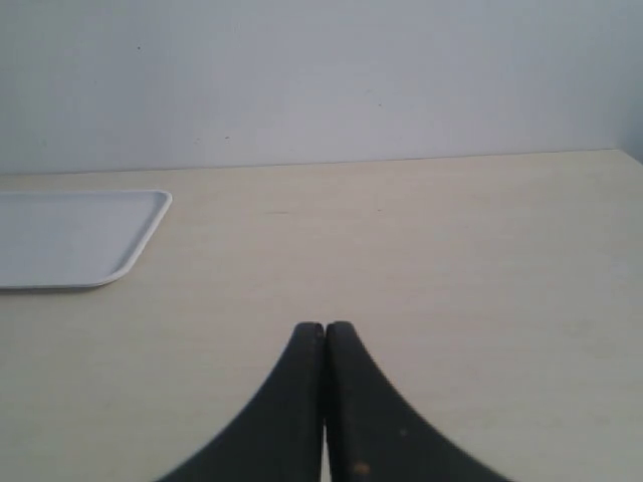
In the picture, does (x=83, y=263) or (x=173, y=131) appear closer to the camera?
(x=83, y=263)

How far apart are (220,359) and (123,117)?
423 millimetres

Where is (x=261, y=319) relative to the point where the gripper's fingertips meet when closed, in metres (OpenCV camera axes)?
(-0.052, 0.052, 0.307)

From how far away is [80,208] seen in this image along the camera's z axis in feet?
1.996

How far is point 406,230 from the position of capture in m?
0.547

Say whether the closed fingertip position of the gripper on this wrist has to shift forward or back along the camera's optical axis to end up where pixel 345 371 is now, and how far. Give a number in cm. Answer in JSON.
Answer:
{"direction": "back", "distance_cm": 2.8}

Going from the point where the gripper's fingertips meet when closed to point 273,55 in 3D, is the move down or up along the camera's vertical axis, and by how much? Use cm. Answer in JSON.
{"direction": "up", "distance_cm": 24.4}

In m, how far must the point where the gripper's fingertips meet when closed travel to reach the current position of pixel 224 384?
0.273

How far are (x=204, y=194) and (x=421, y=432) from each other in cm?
59.5

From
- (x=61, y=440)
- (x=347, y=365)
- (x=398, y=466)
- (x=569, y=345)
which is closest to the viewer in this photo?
(x=398, y=466)

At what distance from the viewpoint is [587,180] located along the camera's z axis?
0.643 metres

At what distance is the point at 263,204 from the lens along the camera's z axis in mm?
611

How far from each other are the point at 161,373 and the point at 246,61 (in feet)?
1.349

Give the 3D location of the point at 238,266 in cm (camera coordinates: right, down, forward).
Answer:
(-8.2, 4.6, 49.6)

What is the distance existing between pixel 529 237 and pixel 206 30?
1.478 feet

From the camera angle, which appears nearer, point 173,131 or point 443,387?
point 443,387

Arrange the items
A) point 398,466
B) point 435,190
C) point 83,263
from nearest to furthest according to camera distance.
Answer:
point 398,466 → point 83,263 → point 435,190

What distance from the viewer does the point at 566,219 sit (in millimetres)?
559

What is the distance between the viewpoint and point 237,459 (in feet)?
0.215

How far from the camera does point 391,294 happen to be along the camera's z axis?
0.452 metres

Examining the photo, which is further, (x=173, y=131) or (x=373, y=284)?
(x=173, y=131)

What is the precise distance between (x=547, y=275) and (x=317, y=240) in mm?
227

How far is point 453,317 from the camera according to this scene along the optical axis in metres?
0.422

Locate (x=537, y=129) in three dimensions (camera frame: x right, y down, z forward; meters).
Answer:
(0.303, -0.128, 0.697)

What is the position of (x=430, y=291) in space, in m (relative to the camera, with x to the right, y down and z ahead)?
(0.101, 0.065, 0.453)

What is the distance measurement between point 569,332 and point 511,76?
1.245 feet

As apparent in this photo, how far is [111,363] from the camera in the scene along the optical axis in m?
0.389
